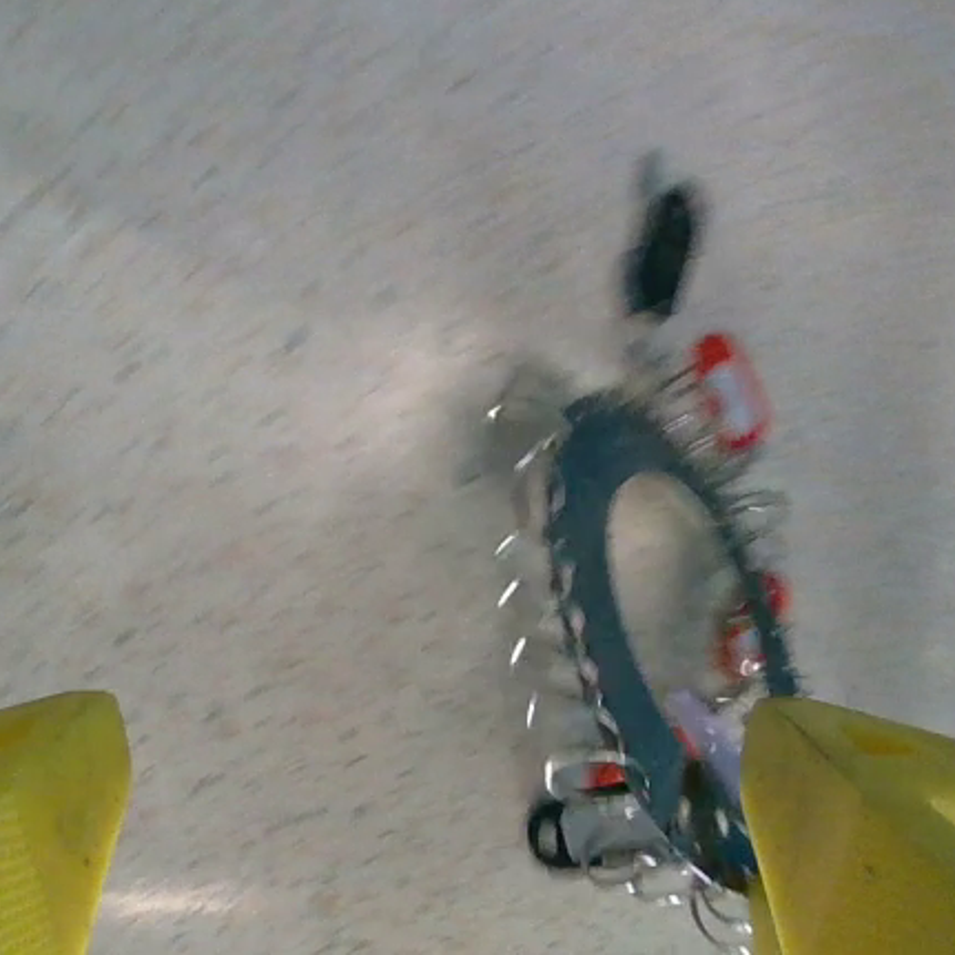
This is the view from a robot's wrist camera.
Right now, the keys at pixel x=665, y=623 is 22 cm from the gripper tips.
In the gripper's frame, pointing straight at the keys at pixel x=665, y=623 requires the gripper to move down.
